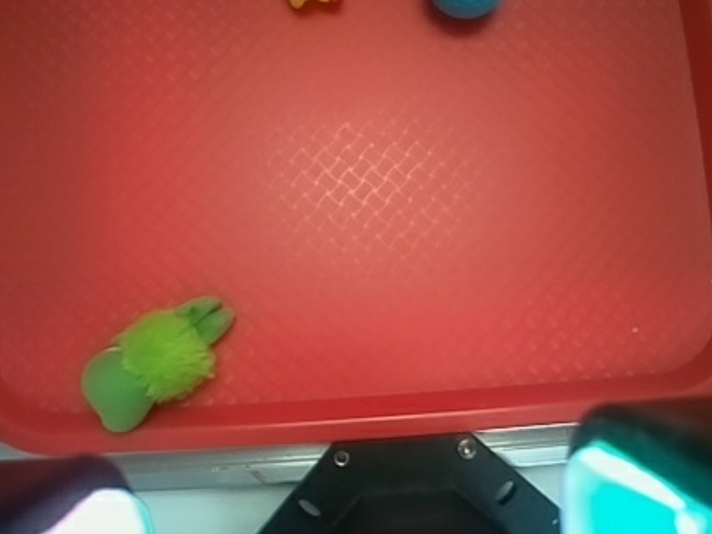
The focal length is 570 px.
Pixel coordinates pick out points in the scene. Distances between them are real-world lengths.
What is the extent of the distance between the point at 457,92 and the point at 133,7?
0.574 ft

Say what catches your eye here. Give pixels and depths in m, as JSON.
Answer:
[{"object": "red tray", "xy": [358, 410], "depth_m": 0.265}, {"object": "fuzzy green plush turtle", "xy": [154, 363], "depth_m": 0.256}]

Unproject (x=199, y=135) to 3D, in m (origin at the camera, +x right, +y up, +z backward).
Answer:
(-0.079, 0.067, -0.291)

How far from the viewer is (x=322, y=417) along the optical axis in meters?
0.263

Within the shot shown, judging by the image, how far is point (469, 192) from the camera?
0.286 meters

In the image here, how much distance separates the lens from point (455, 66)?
29.3cm

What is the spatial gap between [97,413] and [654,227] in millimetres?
294

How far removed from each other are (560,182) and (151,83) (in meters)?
0.215

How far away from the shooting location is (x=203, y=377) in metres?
0.265

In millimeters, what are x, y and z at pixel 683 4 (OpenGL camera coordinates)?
(175, 141, -295)

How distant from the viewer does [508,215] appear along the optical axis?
28.5 centimetres

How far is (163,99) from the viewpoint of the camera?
0.961ft

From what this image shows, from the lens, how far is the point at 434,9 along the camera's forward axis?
297 millimetres

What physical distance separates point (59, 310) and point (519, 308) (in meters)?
0.229

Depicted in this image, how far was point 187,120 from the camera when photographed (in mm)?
292
